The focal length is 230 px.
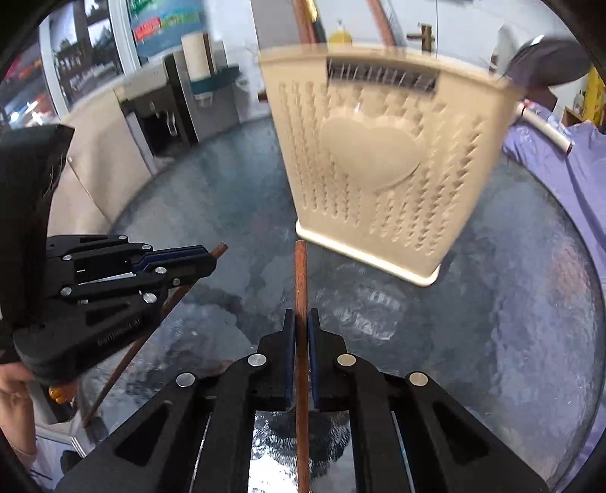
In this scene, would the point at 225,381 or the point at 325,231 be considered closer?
the point at 225,381

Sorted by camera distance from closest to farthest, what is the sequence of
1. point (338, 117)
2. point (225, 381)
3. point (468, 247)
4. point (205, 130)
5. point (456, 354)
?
point (225, 381), point (338, 117), point (456, 354), point (468, 247), point (205, 130)

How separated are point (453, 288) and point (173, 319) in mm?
240

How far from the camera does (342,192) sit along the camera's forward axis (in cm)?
14.9

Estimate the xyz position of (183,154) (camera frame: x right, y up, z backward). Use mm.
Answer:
(-233, 199, -383)

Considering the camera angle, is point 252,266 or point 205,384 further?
point 252,266

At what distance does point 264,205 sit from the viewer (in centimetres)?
25.0

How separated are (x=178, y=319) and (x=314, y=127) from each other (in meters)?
0.18

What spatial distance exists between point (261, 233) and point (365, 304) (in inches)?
4.68

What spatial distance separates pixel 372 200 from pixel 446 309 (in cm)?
10.4

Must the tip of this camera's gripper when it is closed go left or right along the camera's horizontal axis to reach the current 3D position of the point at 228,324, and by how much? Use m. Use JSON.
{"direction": "left", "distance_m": 0.059}

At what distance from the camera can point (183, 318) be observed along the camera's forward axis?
0.17 metres

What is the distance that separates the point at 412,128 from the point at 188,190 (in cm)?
29.9

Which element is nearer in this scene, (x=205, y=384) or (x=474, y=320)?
(x=205, y=384)

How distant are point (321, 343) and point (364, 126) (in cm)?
10.5

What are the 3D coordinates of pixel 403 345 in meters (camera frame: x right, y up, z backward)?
(0.070, -0.062, -0.144)

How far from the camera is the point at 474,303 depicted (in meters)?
0.15

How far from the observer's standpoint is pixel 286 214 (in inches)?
9.32

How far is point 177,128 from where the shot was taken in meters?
0.65

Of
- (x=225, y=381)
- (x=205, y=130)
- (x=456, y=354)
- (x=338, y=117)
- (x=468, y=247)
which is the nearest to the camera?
(x=225, y=381)

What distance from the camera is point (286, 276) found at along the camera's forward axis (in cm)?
19.1

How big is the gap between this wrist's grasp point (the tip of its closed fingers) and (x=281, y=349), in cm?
4.3

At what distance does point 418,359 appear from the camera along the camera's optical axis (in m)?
0.14

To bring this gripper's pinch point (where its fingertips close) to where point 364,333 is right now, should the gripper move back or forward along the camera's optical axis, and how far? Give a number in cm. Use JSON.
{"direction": "forward", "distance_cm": 2.5}

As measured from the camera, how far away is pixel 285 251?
0.679ft

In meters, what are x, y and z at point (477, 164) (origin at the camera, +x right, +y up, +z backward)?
(0.082, 0.043, -0.080)

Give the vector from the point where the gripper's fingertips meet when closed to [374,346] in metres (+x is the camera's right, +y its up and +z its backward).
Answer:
(0.048, -0.025, -0.018)
